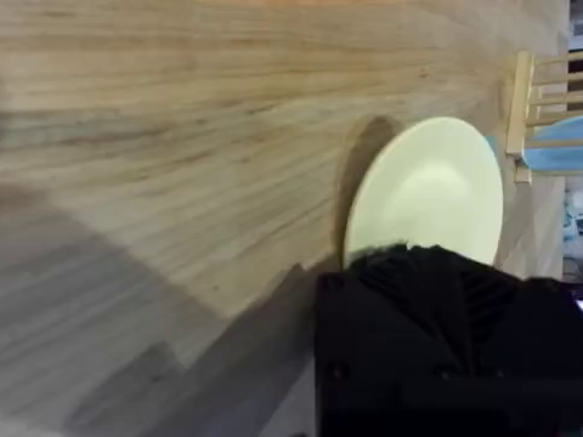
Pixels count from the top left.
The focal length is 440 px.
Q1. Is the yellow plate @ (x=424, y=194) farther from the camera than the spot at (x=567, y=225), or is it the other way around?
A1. The spot at (x=567, y=225)

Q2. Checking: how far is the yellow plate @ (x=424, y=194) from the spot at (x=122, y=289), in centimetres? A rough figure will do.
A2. 15 cm

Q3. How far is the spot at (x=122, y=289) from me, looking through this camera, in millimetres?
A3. 105 mm

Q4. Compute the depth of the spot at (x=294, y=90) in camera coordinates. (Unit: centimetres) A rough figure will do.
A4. 16 cm

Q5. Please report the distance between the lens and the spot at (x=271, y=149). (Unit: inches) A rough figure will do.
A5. 6 in

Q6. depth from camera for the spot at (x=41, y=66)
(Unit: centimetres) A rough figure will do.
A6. 9 cm

